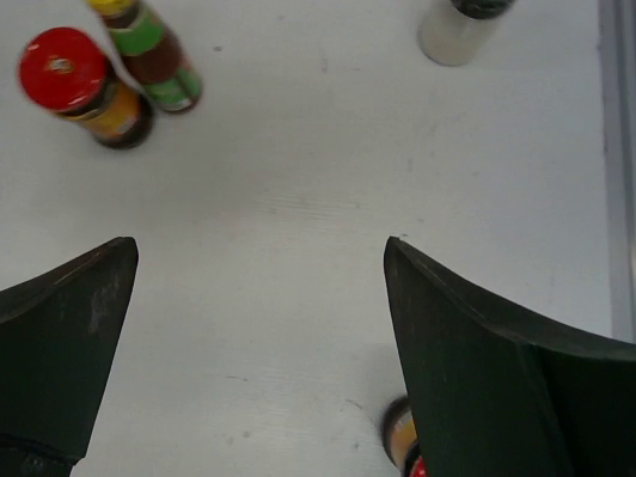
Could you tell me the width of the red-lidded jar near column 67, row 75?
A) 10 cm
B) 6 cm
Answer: B) 6 cm
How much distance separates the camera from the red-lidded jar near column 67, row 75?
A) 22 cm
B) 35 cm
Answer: B) 35 cm
